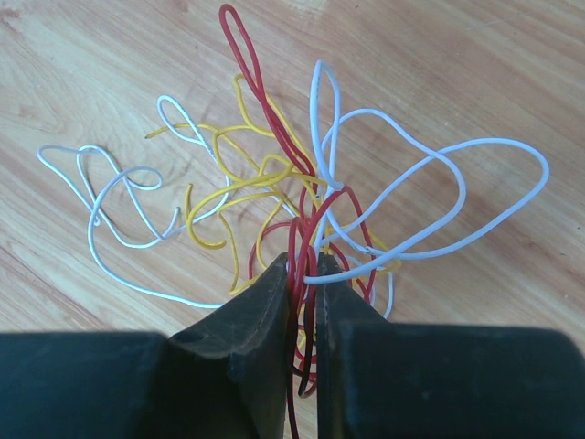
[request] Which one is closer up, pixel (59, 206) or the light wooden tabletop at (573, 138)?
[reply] the light wooden tabletop at (573, 138)
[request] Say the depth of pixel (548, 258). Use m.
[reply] 0.175 m
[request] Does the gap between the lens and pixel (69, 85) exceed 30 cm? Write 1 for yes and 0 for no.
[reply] 0
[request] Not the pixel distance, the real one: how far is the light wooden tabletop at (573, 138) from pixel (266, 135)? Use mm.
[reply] 142 mm
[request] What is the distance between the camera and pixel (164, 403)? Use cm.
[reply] 4.0 cm
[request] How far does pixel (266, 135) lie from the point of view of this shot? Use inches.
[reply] 8.0 in
